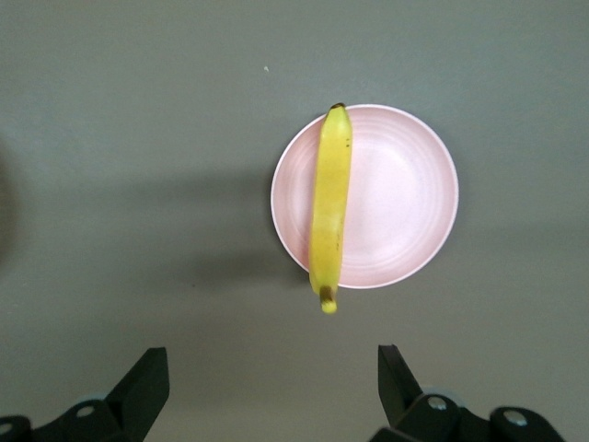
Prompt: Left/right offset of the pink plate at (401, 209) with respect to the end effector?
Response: 13.0 centimeters to the right

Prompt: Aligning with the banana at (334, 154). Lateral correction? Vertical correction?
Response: 4.9 centimeters to the right, then 10.4 centimeters up

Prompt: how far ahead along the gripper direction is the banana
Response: ~19.1 centimeters

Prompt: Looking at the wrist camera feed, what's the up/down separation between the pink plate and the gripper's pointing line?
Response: 4.7 centimeters up

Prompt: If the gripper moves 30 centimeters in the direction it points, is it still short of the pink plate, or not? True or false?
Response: False

